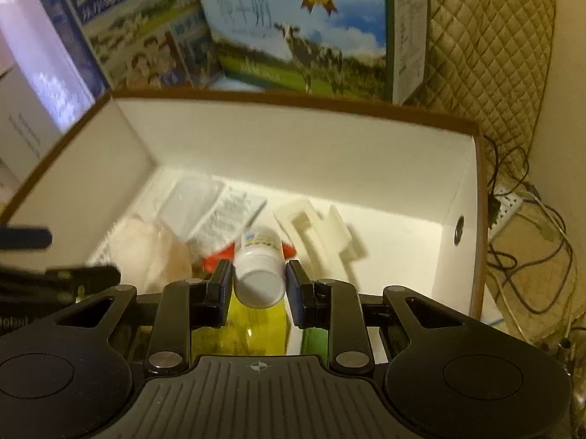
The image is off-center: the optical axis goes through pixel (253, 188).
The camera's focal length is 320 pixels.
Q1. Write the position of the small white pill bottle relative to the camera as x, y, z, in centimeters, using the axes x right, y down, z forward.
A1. (0.0, 3.0, 13.3)

